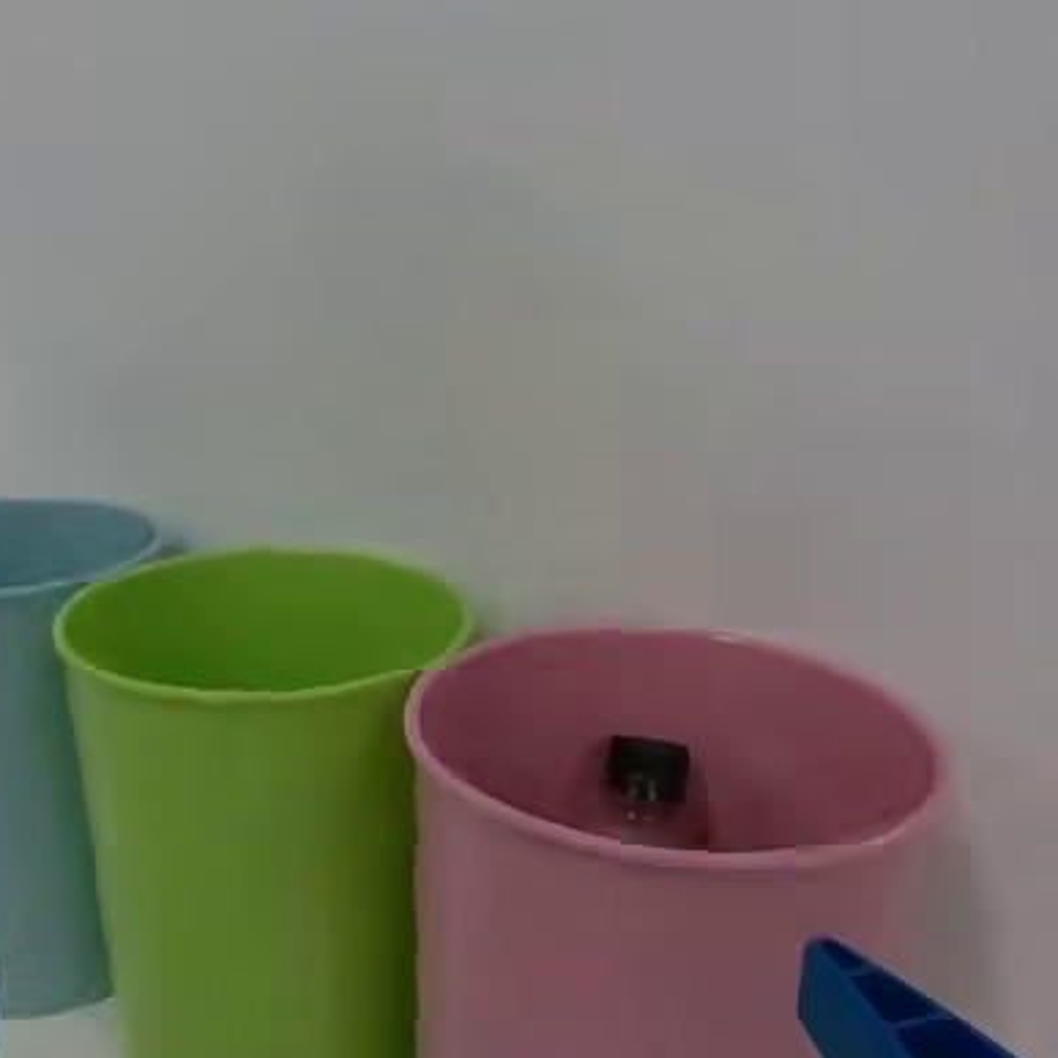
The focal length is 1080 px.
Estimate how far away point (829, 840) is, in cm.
37.4
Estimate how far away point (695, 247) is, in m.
0.366
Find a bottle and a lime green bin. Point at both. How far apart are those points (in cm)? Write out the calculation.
Bottle: at (632, 788), depth ≈ 39.7 cm
Lime green bin: at (250, 769), depth ≈ 37.1 cm
Offset across the image ≈ 13.8 cm
Depth offset = 39.7 − 37.1 = 2.6 cm
Total distance = √(offset across the image² + depth offset²) = √(13.8² + 2.6²) = 14.0 cm
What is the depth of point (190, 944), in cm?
41.1
